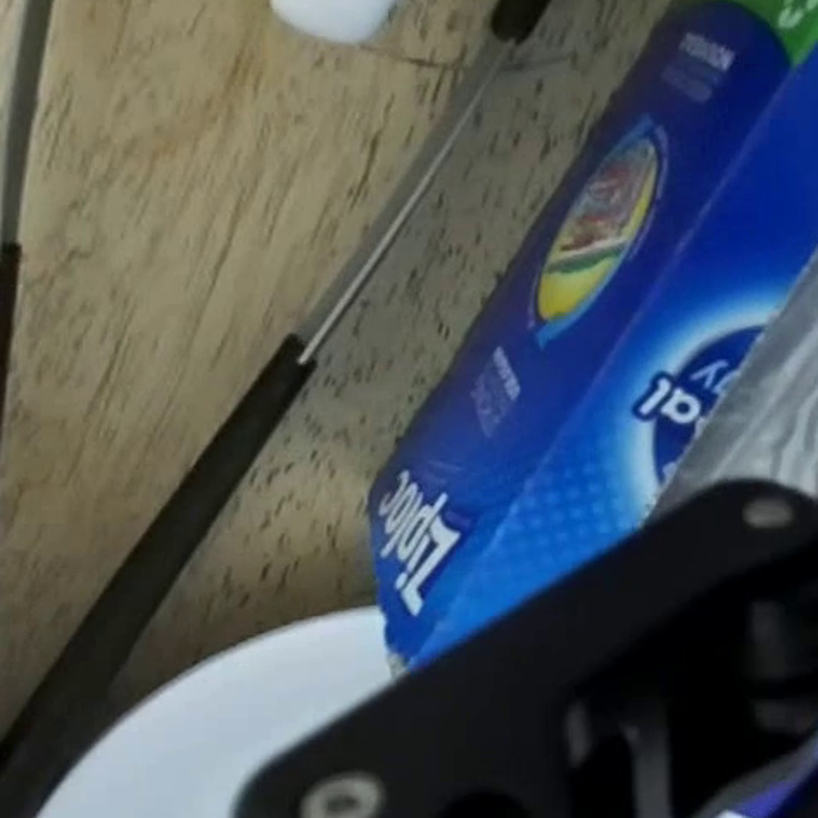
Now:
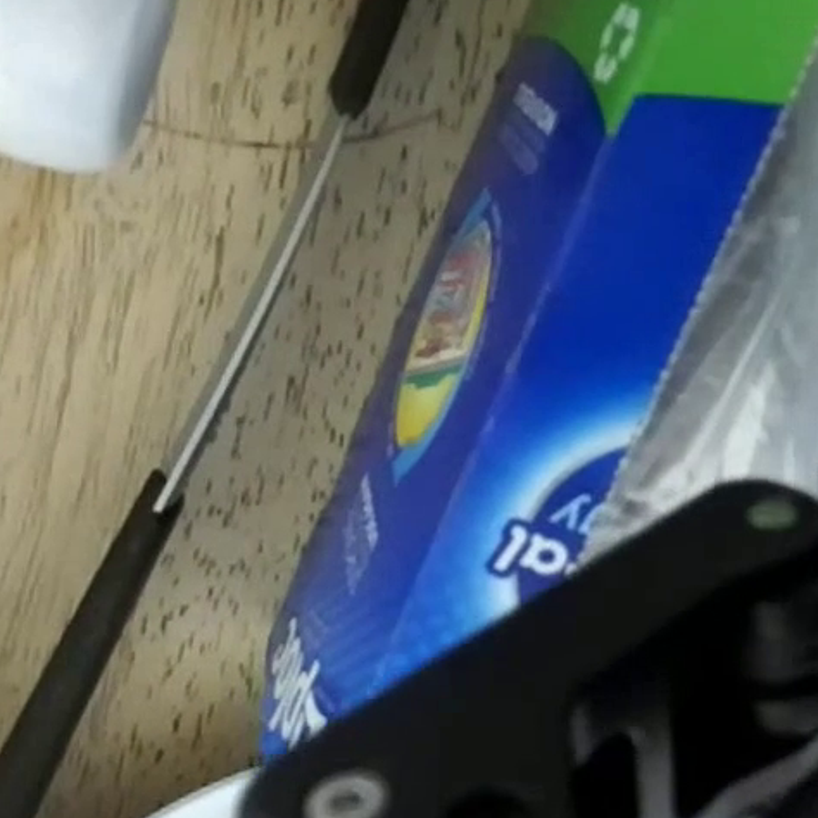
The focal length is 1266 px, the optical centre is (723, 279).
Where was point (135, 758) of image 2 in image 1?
[224, 599]
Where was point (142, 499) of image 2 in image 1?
[275, 362]
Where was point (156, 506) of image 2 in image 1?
[291, 368]
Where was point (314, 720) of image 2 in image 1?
[445, 535]
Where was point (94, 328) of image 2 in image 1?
[257, 204]
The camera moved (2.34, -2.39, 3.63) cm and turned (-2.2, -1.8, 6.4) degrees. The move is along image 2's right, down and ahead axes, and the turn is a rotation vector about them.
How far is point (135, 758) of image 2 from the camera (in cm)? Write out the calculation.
Match in image 1: (224, 599)
Lens distortion: small
With the camera's turn undone = (224, 599) rotated by (2.2, 1.8, -6.4) degrees = (309, 595)
Disparity in x = 309 - 135 = 174 px
Pixels from centre = 309 - 723 = -414 px
Depth = (focal length × move right - pixels from centre × move ahead) / disparity = (1266 × 2.34 - (-414) × 3.63) / 174 = (2962.44 - (-1502.82)) / 174 = 4465.26 / 174 = 25.7 cm
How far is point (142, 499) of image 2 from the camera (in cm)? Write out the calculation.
Match in image 1: (275, 362)
Lens distortion: small
With the camera's turn undone = (275, 362) rotated by (2.2, 1.8, -6.4) degrees = (329, 359)
Disparity in x = 329 - 142 = 187 px
Pixels from centre = 329 - 723 = -394 px
Depth = (focal length × move right - pixels from centre × move ahead) / disparity = (1266 × 2.34 - (-394) × 3.63) / 187 = (2962.44 - (-1430.22)) / 187 = 4392.66 / 187 = 23.5 cm
